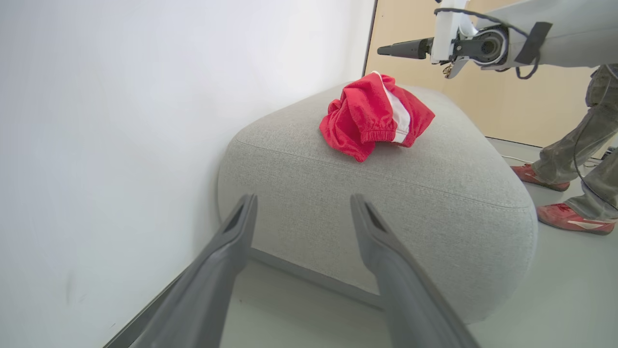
Operator: how far apart the spot at (x=535, y=174) and the spot at (x=257, y=112)
[m]
Robot: 1.271
Operator: Taking depth into account, what's the distance between the spot at (x=114, y=279) and the spot at (x=410, y=270), in m?
Robot: 0.469
Operator: I'd like the distance from the camera to the spot at (x=257, y=112). [m]
Robot: 0.600
Operator: For this image, determine the depth of the spot at (x=535, y=174). [m]
Robot: 1.051
